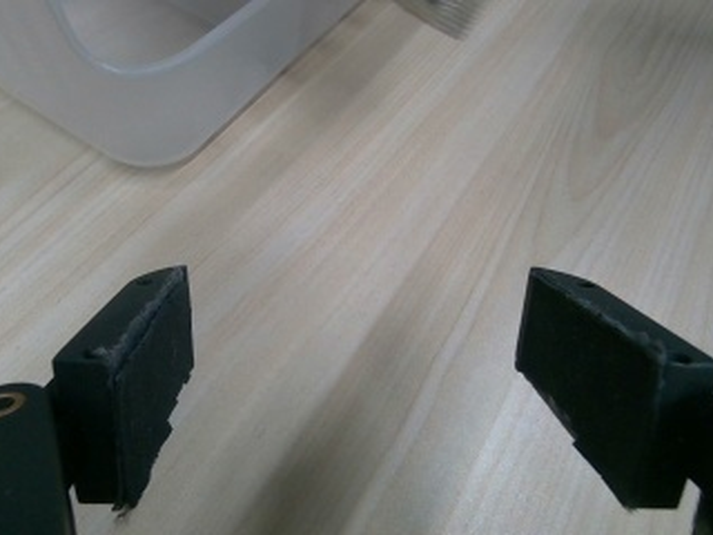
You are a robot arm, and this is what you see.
Give the depth of the spot at (386, 25) relative to the camera. (Unit: meters)
Answer: 0.234
What's the camera's distance to the spot at (315, 255)? (Unit: meters)
Answer: 0.166
Of the spot at (446, 342) and the spot at (513, 92), which is a longer way from the camera?
Answer: spot at (513, 92)
Taking depth into account, what's the distance between the spot at (600, 183) and the spot at (395, 388)? (Unit: meters)
Answer: 0.128
the camera and the spot at (580, 409) less than 0.18 m apart?
Answer: yes
